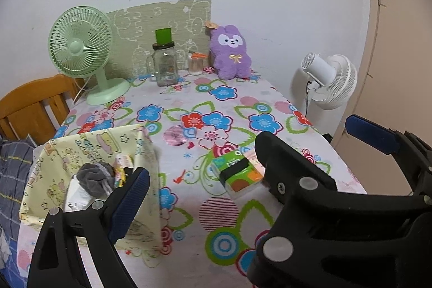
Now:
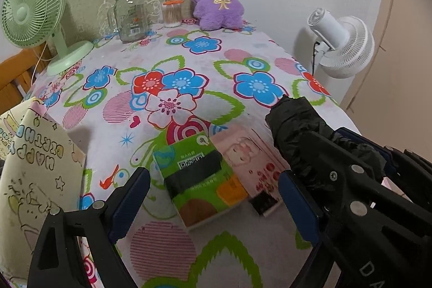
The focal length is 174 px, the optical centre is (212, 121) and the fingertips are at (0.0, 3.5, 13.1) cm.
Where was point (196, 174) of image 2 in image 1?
[237, 168]
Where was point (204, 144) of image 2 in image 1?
[239, 155]
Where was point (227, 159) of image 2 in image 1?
[251, 161]
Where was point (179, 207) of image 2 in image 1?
[230, 183]
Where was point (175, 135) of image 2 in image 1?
[218, 153]
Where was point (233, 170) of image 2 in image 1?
[254, 166]
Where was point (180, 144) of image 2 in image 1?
[226, 155]
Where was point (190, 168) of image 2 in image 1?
[234, 165]
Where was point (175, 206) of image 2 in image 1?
[228, 184]
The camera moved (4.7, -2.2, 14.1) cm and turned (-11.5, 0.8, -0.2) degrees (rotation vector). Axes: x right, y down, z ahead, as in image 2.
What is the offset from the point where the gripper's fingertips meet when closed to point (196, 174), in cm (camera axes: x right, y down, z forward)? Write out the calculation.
Same point in image 1: (237, 168)
Lens distortion: small
Corrected for the turn = (237, 168) rotated by (11.5, -0.8, 0.2) degrees = (234, 132)
Parallax in y = 132 - 174 = -42 px
Pixels from centre = 132 - 121 = 11 px
Depth = (focal length * move down - pixels from centre * move ahead) / parallax = (174 * (-2.2) - 11 * 14.1) / (-42) = (-382.8 - 155.1) / (-42) = -537.9 / (-42) = 12.8 cm
Right of the camera ≈ -1.3 cm
Down from the camera ≈ 4.1 cm
Offset = (right, down, depth) - fingertips = (-1.3, 4.1, 12.8) - (0.0, 3.5, 13.1) = (-1.3, 0.6, -0.3) cm
Would closing now pinch that exact spot? yes
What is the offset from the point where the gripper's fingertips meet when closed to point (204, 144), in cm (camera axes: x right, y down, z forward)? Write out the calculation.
Same point in image 1: (239, 155)
Lens distortion: small
Corrected for the turn = (239, 155) rotated by (11.5, -0.8, 0.2) degrees = (236, 120)
Parallax in x = 236 - 204 = 32 px
Pixels from centre = 236 - 212 = 24 px
Depth = (focal length * move right - pixels from centre * move ahead) / parallax = (174 * 4.7 - 24 * 14.1) / 32 = (817.8 - 338.4) / 32 = 479.4 / 32 = 15.0 cm
Right of the camera = (x - centre x) * depth / focal length = (204 - 212) * 15.0 / 174 = -0.7 cm
Down from the camera = (y - centre y) * depth / focal length = (144 - 121) * 15.0 / 174 = 2.0 cm
Offset = (right, down, depth) - fingertips = (-0.7, 2.0, 15.0) - (0.0, 3.5, 13.1) = (-0.7, -1.5, 1.9) cm
Would closing now pinch that exact spot? no
